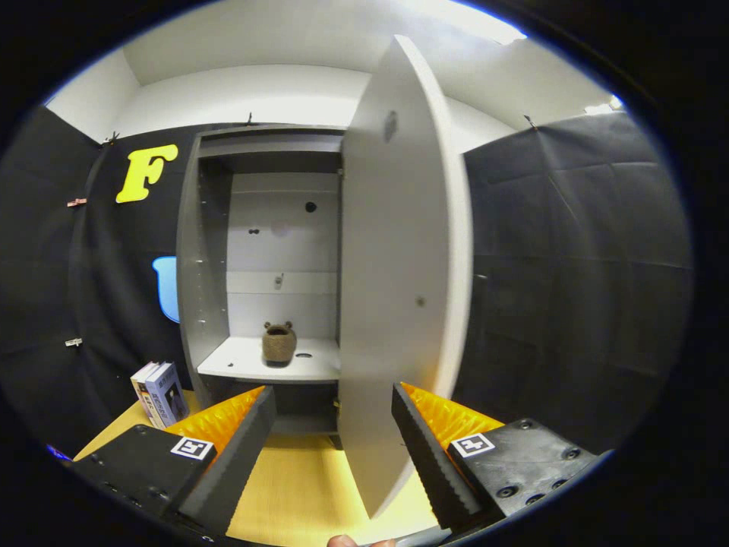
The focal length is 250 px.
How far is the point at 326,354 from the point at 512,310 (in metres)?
0.740

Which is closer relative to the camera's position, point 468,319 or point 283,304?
point 283,304

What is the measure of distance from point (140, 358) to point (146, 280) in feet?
1.222

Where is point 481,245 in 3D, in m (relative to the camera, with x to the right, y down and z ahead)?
(0.526, -0.145, 1.029)

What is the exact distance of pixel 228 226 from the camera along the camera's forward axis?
0.676 meters

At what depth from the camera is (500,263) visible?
3.054ft

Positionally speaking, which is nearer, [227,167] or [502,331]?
[227,167]

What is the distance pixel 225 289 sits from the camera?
0.672m

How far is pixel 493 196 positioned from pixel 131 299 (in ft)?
5.146

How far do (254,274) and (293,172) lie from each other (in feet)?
1.292

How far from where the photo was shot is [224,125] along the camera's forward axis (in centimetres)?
75.6

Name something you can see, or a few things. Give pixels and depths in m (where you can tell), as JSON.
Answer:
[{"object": "wooden table", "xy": [291, 486]}, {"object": "cabinet door", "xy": [402, 289]}, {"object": "brown shoe", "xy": [279, 343], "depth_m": 0.504}, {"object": "shoe cabinet", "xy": [200, 258], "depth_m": 0.481}]

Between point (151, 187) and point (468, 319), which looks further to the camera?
point (468, 319)

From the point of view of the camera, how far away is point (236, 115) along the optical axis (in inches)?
30.72

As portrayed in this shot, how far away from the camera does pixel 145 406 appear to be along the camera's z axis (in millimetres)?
366

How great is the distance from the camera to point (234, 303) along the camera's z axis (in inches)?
27.21

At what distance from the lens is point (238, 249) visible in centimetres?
68.6

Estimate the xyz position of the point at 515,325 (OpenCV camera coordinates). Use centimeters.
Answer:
(59.9, 22.2, 83.0)
